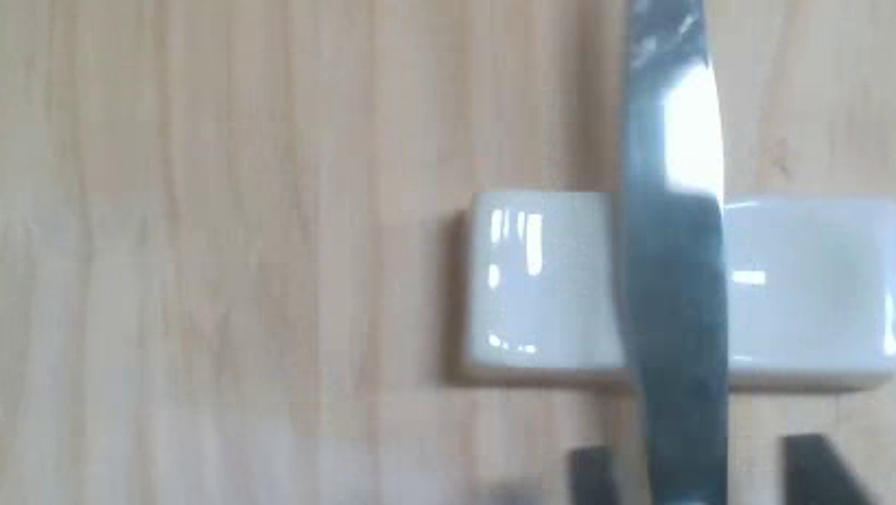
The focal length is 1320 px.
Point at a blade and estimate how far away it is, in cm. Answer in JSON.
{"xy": [674, 320], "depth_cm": 21.3}
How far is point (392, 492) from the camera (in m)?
0.231
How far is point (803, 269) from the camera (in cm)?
22.0
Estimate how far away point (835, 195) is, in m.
0.239
